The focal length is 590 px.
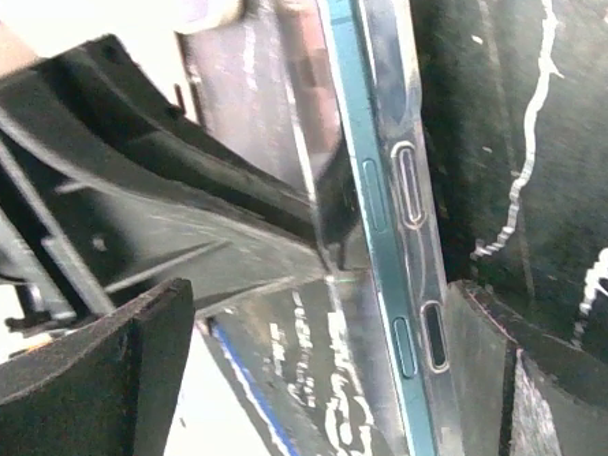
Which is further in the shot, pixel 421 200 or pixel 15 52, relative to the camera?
pixel 15 52

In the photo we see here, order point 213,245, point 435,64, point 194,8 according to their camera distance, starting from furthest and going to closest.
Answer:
point 194,8, point 213,245, point 435,64

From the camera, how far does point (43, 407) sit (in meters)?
0.078

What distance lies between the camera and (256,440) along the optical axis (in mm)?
501

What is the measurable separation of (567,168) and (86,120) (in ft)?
0.553

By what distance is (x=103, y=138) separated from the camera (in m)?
0.220

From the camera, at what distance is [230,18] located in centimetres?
24.7

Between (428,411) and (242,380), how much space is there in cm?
33.5

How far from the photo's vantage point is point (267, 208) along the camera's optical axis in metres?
0.221

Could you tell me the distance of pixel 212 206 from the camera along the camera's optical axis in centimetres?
19.9

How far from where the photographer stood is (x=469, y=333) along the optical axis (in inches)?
4.72

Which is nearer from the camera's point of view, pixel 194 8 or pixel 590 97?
pixel 590 97

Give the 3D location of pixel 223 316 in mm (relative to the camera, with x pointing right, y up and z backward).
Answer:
(-62, -69, -471)

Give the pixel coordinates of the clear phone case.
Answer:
[398, 38]

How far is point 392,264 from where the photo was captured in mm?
150

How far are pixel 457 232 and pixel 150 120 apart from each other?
12.3cm

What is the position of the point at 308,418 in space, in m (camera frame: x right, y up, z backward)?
(0.003, -0.111, -0.347)

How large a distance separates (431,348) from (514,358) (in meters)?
0.069
